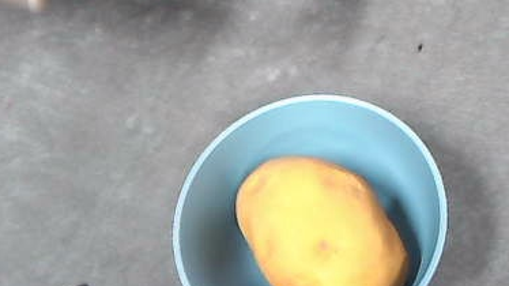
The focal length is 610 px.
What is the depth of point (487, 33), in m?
0.345
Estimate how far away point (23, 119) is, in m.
0.392
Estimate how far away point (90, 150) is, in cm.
37.1
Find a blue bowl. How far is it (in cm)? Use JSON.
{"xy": [347, 131], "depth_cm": 30.5}
